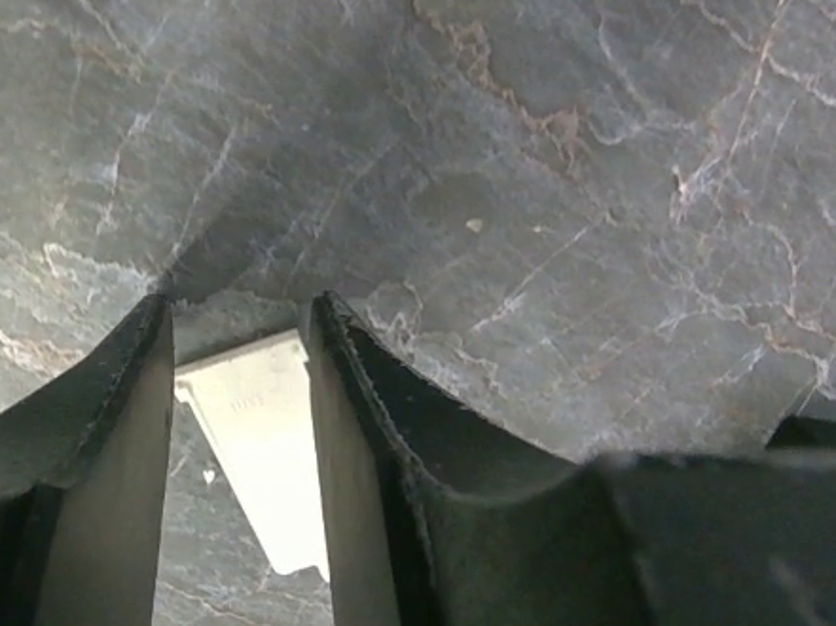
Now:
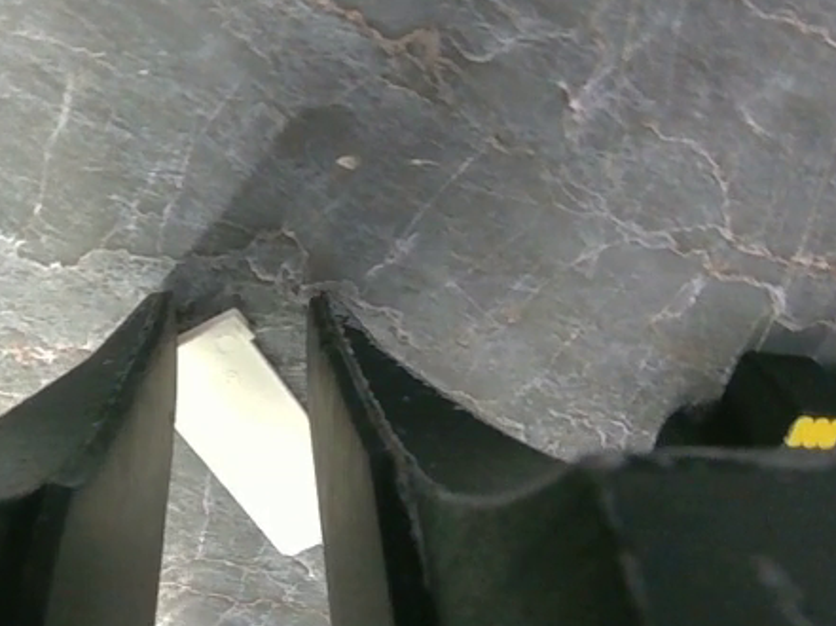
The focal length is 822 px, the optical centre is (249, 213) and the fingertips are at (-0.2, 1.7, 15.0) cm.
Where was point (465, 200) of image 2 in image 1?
[572, 266]
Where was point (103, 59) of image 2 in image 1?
[269, 112]
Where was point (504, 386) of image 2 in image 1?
[575, 436]
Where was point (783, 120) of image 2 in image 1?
out of view
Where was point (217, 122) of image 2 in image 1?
[364, 179]
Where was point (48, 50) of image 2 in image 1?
[218, 99]
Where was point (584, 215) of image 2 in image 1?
[673, 286]
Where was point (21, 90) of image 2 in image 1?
[184, 134]
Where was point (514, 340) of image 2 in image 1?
[591, 395]
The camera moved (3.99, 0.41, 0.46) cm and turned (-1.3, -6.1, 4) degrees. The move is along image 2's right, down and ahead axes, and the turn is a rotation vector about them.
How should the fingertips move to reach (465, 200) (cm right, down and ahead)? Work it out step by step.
Same point in image 1: (572, 266)
Lens distortion: small
With the camera's turn undone = (572, 266) rotated by (1.3, 6.1, -4) degrees = (680, 223)
Parallax in x = 680 − 465 = 215 px
Pixels from centre = 680 − 249 = 431 px
Depth = (focal length × move right − pixels from centre × move ahead) ÷ parallax = (822 × 3.99 − 431 × 0.46) ÷ 215 = (3279.78 − 198.26) ÷ 215 = 3081.52 ÷ 215 = 14.3 cm
Right of the camera = (x − centre x) × depth ÷ focal length = (465 − 249) × 14.3 ÷ 822 = 3.8 cm
Down from the camera = (y − centre y) × depth ÷ focal length = (200 − 213) × 14.3 ÷ 822 = -0.2 cm
From the fingertips = (right, down, depth) − fingertips = (3.8, -0.2, 14.3) − (-0.2, 1.7, 15.0) = (4.0, -1.9, -0.7) cm
If I closed now, would that point be between the fingertips? maybe
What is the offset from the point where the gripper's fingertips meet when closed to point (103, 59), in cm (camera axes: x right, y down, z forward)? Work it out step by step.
Same point in image 1: (269, 112)
Lens distortion: small
With the camera's turn undone = (269, 112) rotated by (1.3, 6.1, -4) degrees = (349, 88)
Parallax in x = 349 − 103 = 246 px
Pixels from centre = 349 − 249 = 100 px
Depth = (focal length × move right − pixels from centre × move ahead) ÷ parallax = (822 × 3.99 − 100 × 0.46) ÷ 246 = (3279.78 − 46) ÷ 246 = 3233.78 ÷ 246 = 13.1 cm
Right of the camera = (x − centre x) × depth ÷ focal length = (103 − 249) × 13.1 ÷ 822 = -2.3 cm
Down from the camera = (y − centre y) × depth ÷ focal length = (59 − 213) × 13.1 ÷ 822 = -2.5 cm
From the fingertips = (right, down, depth) − fingertips = (-2.3, -2.5, 13.1) − (-0.2, 1.7, 15.0) = (-2.1, -4.2, -1.9) cm
If I closed now, would that point be between the fingertips? no
